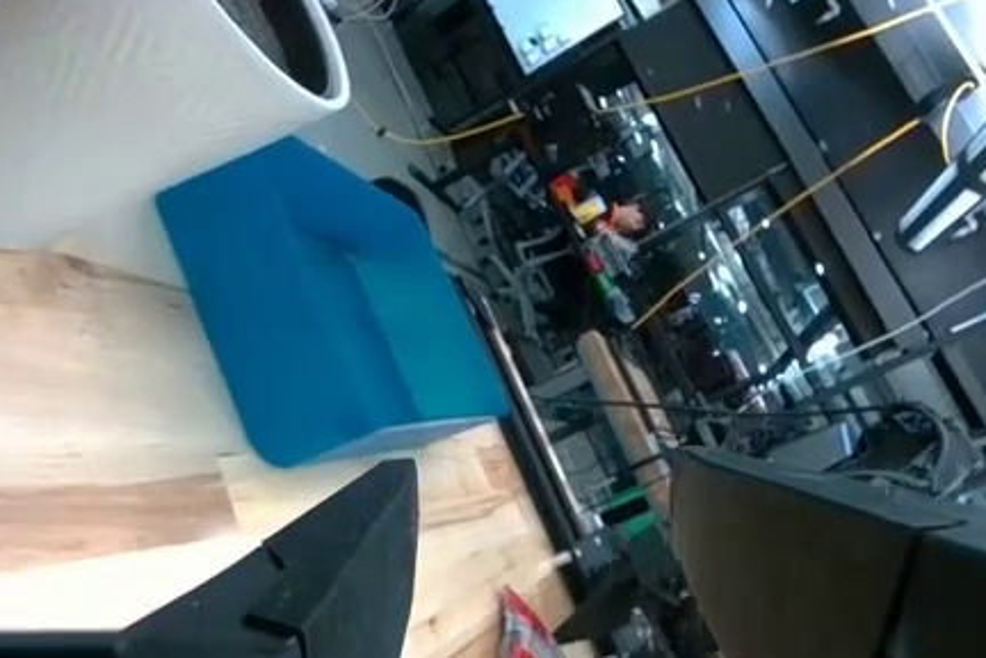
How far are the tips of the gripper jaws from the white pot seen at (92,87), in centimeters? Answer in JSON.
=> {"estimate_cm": 19.1}
